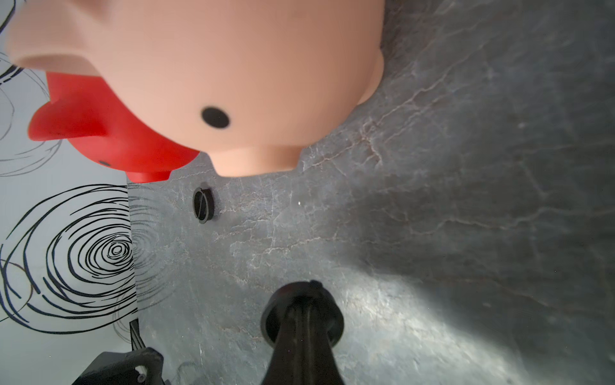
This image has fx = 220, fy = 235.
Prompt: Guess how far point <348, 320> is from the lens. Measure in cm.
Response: I'd say 12.6 cm.

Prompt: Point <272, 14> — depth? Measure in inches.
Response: Approximately 1.9 in.

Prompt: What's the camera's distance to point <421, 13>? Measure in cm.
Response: Close to 9.0 cm.

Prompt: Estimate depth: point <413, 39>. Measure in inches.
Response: Depth: 3.6 in.

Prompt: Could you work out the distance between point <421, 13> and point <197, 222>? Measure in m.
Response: Approximately 0.256 m.

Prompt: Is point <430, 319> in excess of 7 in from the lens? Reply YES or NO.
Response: NO

